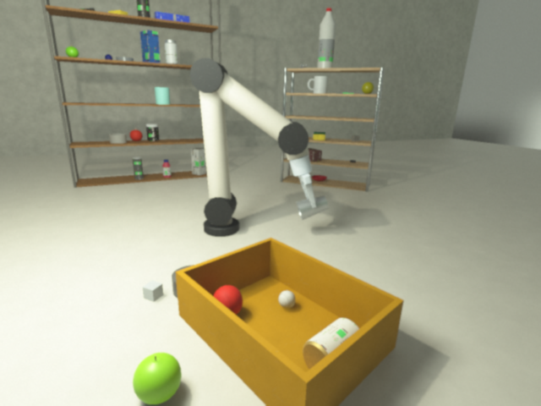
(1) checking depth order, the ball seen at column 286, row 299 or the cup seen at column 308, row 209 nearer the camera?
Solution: The closer one is the ball.
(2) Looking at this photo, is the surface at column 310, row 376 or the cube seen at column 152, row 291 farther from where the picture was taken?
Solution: The cube seen at column 152, row 291 is the more distant one.
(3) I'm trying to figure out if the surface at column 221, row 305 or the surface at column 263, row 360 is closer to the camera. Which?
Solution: The surface at column 263, row 360, by the look of it.
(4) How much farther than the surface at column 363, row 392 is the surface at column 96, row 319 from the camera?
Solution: Just about 171 mm.
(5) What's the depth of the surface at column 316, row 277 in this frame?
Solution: Its depth is about 798 mm.
